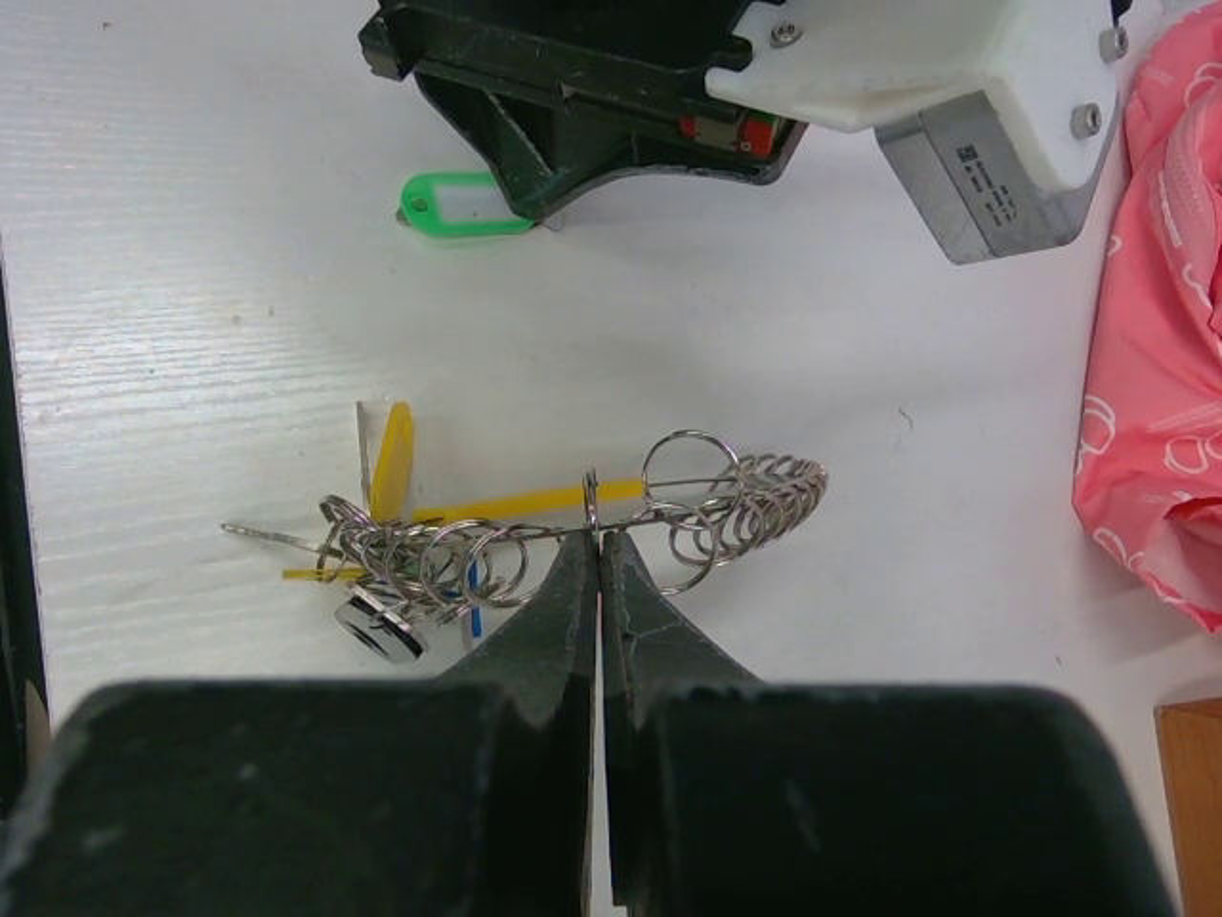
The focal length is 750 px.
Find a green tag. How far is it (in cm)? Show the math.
Location: (447, 205)
Endpoints: (467, 172), (467, 235)
Span in the image = 235 − 172 = 63 px
Real span ≈ 2.2 cm
Depth = focal length × real span / span in the image = 750 × 2.2 / 63 = 26.2 cm
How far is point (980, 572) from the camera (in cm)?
31.0
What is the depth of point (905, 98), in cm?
12.2
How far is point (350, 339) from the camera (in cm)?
23.7
